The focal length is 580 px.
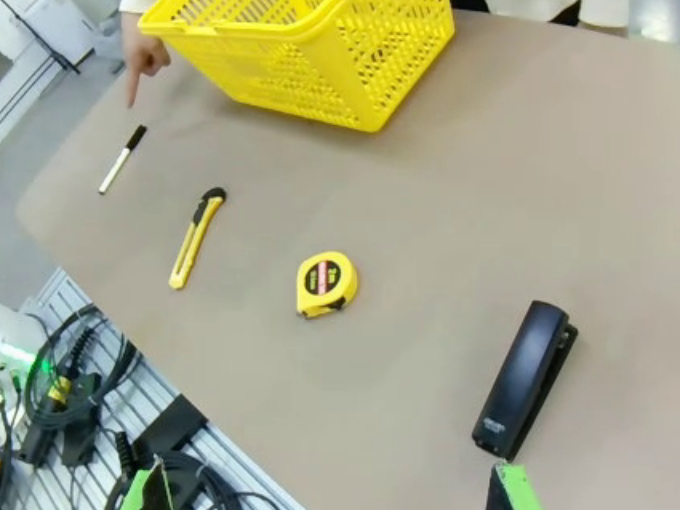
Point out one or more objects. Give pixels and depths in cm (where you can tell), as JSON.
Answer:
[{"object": "yellow utility knife", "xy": [194, 240], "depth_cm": 68.6}, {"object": "yellow lattice basket", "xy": [314, 5]}, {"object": "black cap", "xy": [138, 136], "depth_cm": 90.6}, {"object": "round yellow tape measure", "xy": [325, 282], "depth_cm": 54.6}, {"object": "black stapler", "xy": [524, 376], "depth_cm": 38.9}]

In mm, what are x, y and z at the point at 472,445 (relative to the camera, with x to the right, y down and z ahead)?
(103, 146, 423)

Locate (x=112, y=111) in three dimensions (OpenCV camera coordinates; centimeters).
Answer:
(-43.1, -28.0, 102.8)

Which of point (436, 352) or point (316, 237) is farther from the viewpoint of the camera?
point (316, 237)

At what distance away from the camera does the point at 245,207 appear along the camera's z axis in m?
0.689

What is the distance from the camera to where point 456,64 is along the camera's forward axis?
0.660m

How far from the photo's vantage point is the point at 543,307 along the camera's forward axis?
402 millimetres

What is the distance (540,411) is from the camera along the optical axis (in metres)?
0.414

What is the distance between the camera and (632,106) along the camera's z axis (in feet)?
1.703

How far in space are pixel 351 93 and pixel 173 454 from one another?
49.9 cm

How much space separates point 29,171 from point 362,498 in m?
3.568

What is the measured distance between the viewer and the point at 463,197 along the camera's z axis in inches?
21.83

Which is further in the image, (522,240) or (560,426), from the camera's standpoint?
(522,240)

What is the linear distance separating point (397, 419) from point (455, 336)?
0.280 ft

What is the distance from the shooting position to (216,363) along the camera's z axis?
58.0 centimetres

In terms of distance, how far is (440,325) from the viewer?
0.491 meters

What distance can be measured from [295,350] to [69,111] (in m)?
3.579
